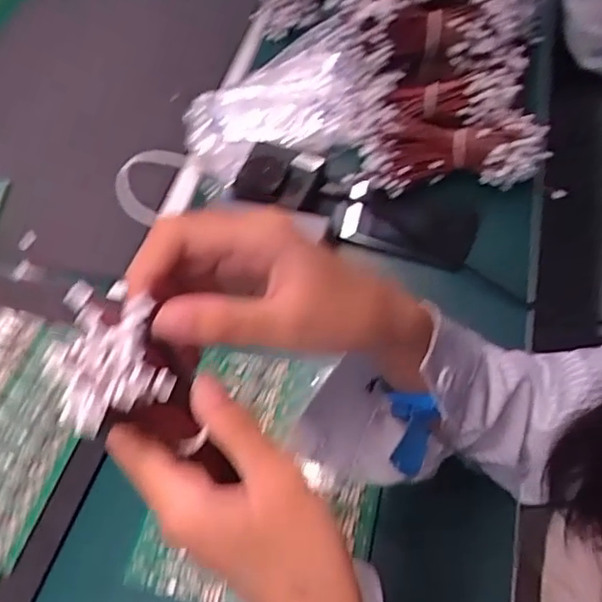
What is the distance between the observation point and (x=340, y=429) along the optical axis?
1.395 feet

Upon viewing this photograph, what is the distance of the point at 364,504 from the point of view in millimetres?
468

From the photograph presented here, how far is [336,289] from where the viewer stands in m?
0.268

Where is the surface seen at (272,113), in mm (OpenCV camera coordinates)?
(-31, -207, 696)

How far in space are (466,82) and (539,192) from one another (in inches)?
5.19

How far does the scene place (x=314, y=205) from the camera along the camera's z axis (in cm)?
62.4

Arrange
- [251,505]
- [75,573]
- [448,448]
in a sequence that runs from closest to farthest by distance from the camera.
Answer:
1. [251,505]
2. [448,448]
3. [75,573]

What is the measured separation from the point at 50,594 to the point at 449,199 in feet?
1.581

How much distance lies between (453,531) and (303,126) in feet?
1.436

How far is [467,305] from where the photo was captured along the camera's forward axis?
0.575 m

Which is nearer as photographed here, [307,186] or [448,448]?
[448,448]

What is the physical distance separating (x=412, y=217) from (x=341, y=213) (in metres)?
0.069

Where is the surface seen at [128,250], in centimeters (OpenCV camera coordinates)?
(-29.9, -8.7, 109.5)

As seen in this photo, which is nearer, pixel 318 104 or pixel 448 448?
pixel 448 448

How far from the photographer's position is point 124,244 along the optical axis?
1.090 meters

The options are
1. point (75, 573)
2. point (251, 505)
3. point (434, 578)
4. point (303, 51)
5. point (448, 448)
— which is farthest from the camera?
point (303, 51)

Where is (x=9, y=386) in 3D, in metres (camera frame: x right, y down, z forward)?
(-0.254, 0.074, 0.550)

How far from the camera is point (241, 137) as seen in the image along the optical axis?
0.682 metres

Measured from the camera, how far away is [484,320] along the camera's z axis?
571mm

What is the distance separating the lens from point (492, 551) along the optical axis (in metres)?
0.583

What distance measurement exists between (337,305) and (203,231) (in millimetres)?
64

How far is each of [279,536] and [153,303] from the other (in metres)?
0.102

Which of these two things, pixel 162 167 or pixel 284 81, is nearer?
pixel 162 167
